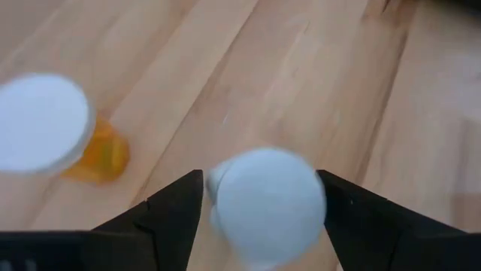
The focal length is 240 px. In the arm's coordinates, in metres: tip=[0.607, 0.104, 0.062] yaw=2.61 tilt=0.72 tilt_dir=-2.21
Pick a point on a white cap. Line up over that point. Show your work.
White cap: at (47, 112)
Going straight down, the gripper lands at: (262, 177)
Gap right in the image ≈ -0.097 m
Gap up in the image ≈ 0.027 m
Image right, in the arm's axes = (cos(yaw), sin(yaw)) = (cos(2.61), sin(2.61)) = (-0.862, 0.507)
Image up, in the arm's axes = (-sin(yaw), cos(yaw)) = (-0.507, -0.862)
Move = gap right × image right + gap up × image up = -0.097 × (-0.862, 0.507) + 0.027 × (-0.507, -0.862) = (0.070, -0.072) m
Goal = tip + move = (0.607, 0.104) + (0.070, -0.072) = (0.677, 0.032) m
Distance to move = √(0.070² + (-0.072)²) = 0.100 m
Lined up to begin with (within 0.02 m)? 0.100 ≥ 0.02, so no
